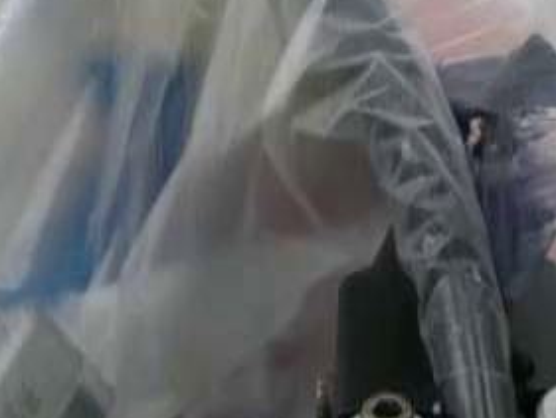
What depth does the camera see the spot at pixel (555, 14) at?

About 34.3 centimetres.

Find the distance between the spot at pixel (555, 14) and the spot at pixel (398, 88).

About 27.5 centimetres.

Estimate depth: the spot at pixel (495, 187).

About 11.3 centimetres.

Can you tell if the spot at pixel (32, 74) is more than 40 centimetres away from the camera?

No.

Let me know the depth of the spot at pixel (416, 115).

About 11.0 centimetres.

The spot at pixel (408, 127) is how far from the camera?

About 11.0 centimetres.

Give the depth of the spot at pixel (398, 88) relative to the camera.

About 11.2 centimetres.

